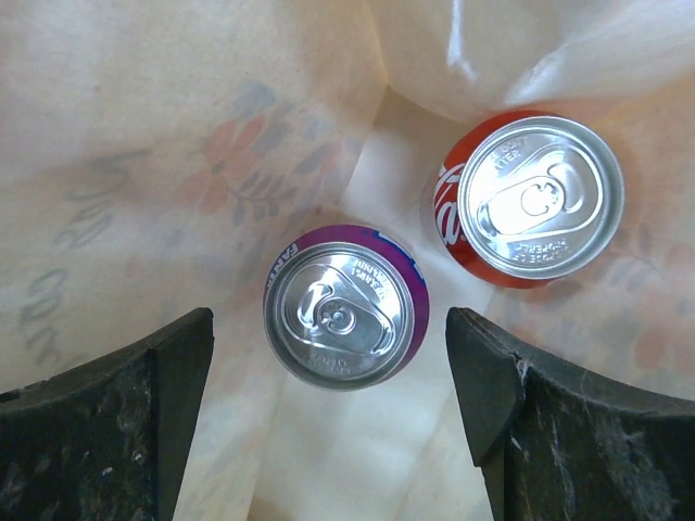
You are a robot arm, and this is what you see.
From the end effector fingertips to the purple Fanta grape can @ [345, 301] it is 7 mm.
